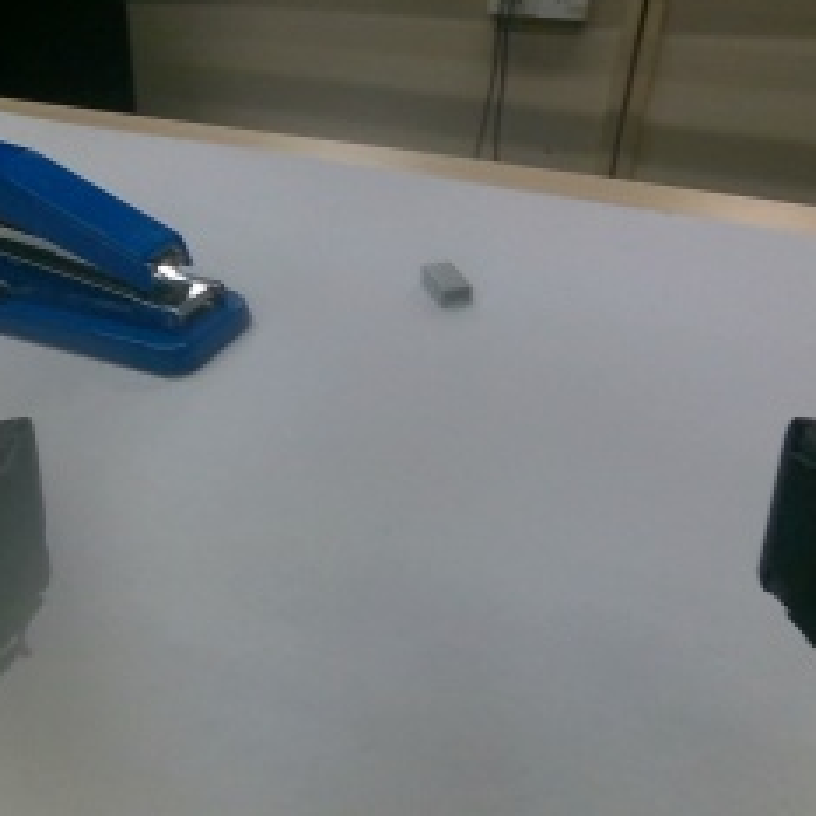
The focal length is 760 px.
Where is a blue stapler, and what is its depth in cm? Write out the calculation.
Pixel: (61, 274)
Edge pixels: (54, 346), (97, 186)
Size in the image = sqrt((97 - 54)^2 + (346 - 186)^2) = 166 px
Real size ≈ 6.0 cm
Depth = focal length * real size / size in the image = 760 * 6.0 / 166 = 27.5 cm
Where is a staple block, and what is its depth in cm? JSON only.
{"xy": [450, 285], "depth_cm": 29.8}
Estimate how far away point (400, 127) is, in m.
1.505
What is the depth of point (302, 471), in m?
0.220
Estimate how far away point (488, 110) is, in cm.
143.4
